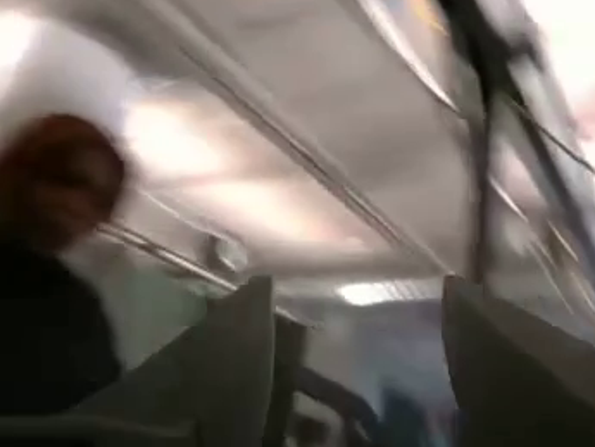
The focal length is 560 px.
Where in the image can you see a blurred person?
(25,282)

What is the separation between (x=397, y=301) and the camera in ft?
16.671

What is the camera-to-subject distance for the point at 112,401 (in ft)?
0.206

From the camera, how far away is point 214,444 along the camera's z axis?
6.6 centimetres

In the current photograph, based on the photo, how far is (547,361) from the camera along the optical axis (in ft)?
0.232

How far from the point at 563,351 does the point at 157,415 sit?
0.051m

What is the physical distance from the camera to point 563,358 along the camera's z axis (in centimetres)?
7.2

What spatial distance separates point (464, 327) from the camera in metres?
0.094

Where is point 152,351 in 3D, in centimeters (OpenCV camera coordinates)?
(-62.2, 54.7, 245.9)

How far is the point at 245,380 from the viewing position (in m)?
0.081

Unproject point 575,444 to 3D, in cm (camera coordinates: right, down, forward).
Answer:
(3.2, 2.5, 6.4)

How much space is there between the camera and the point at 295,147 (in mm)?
3082
